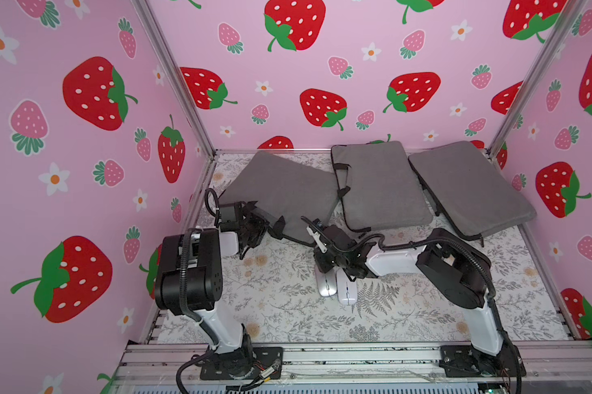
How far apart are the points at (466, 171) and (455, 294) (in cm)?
72.2
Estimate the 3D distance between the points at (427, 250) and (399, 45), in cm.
67.3
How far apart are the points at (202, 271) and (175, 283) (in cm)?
4.4
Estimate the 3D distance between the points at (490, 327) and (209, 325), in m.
0.544
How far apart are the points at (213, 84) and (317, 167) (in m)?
0.479
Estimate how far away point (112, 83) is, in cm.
73.3
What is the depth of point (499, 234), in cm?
99.5
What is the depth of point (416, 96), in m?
1.079
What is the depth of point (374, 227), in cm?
98.5
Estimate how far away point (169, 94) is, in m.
1.002
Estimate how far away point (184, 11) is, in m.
0.847
